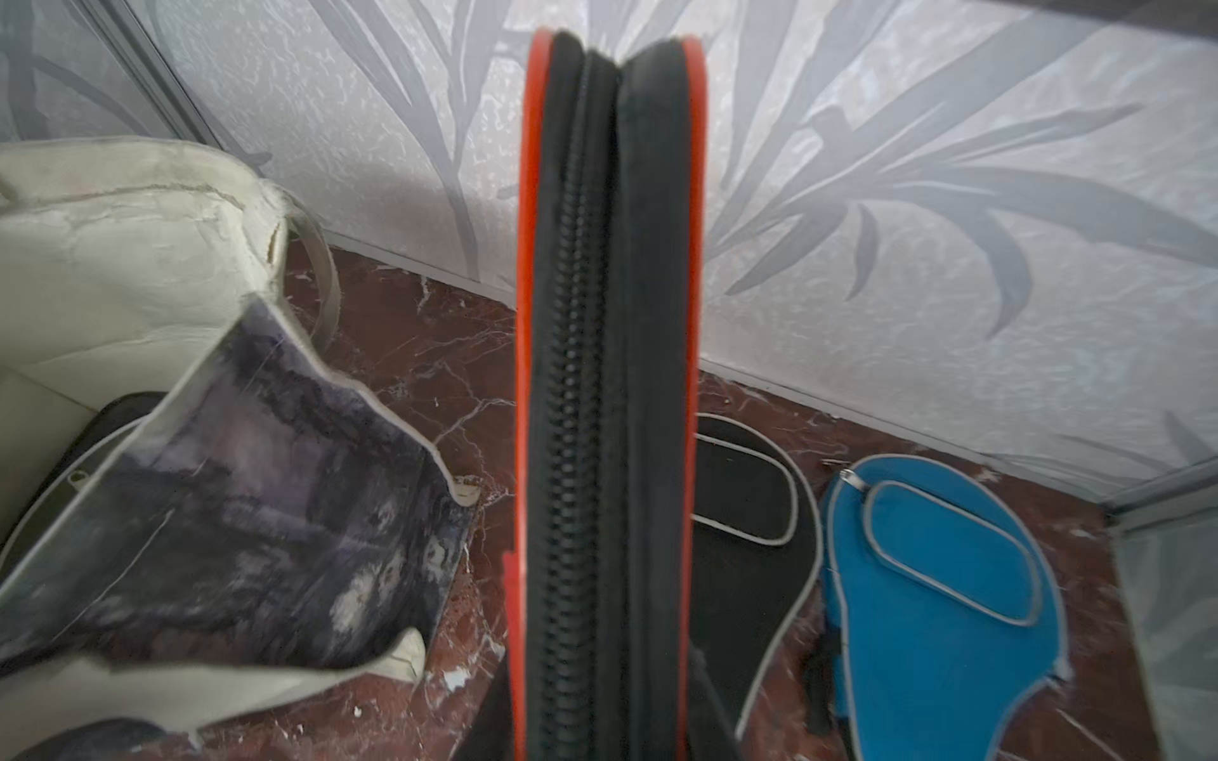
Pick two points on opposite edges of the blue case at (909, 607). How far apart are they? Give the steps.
Actual size ~ 20.2 cm
Edges: (826, 607), (1063, 607)
Apparent size = 1063 - 826 = 237 px
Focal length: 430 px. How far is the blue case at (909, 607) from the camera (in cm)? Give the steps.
Distance = focal length * actual size / apparent size = 430 * 20.2 / 237 = 36.6 cm
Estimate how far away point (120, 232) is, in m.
0.252
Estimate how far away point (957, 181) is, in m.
0.321
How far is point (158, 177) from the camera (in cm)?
23.9
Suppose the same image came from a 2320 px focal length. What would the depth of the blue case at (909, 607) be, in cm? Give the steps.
Distance = focal length * actual size / apparent size = 2320 * 20.2 / 237 = 197.7 cm
